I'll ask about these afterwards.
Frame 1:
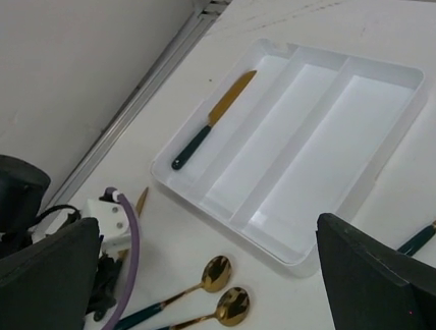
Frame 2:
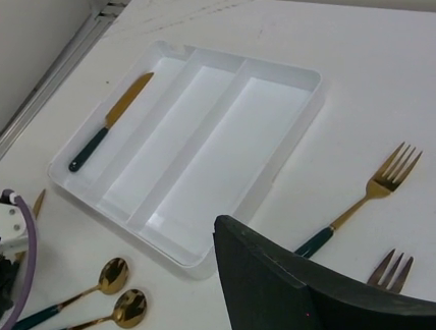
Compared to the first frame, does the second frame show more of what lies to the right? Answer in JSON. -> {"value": "yes"}
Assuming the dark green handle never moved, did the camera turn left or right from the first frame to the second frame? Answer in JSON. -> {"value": "right"}
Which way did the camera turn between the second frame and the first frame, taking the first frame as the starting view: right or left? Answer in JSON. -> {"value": "right"}
